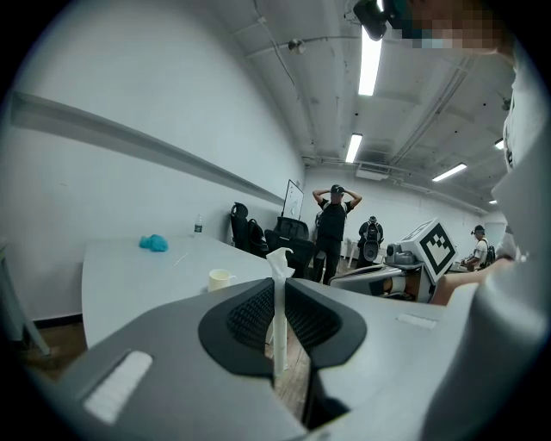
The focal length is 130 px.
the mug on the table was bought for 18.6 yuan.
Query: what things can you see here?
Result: a gripper holding a thin white item, a white table, a pale mug, a bottle, a crumpled blue item, office chairs, a whiteboard, a black and white marker and a few people.
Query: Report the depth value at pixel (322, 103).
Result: 6.4 ft
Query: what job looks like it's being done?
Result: picking up or moving a thin white object
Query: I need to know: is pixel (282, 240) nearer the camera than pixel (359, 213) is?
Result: yes
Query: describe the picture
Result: a wide-angle view from a gripper with black ribbed jaws holding a thin white object near a white table, with several people and chairs in a bright room behind.
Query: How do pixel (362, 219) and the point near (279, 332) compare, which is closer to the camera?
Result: the point near (279, 332)
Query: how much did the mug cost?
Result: 18.6 yuan
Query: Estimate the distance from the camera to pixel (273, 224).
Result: 11.1 ft
